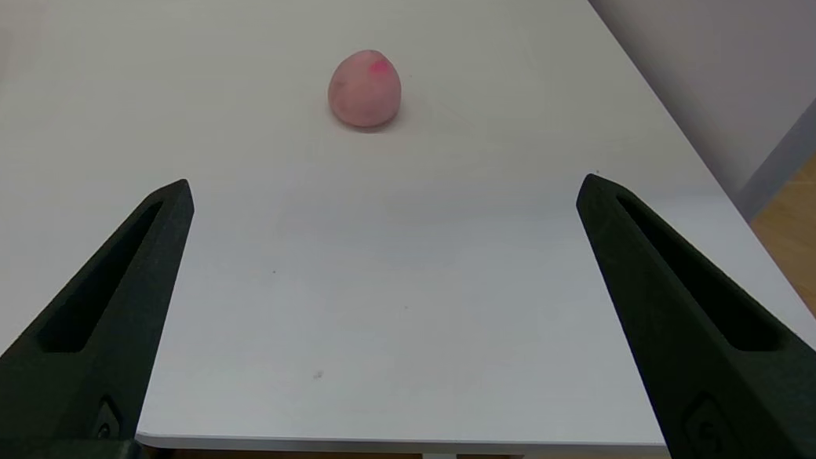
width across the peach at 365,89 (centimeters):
5.8
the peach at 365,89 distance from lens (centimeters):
39.0
